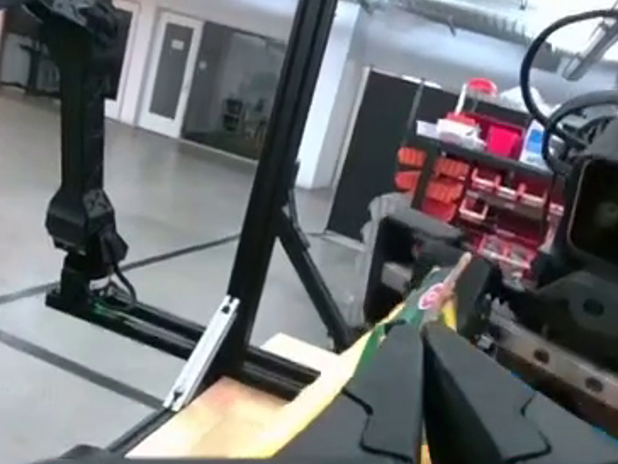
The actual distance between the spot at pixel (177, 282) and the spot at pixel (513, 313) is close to 304cm.
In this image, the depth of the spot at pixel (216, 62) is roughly 529cm.
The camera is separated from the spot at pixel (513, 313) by 20cm.
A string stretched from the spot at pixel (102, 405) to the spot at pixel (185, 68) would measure 403cm.
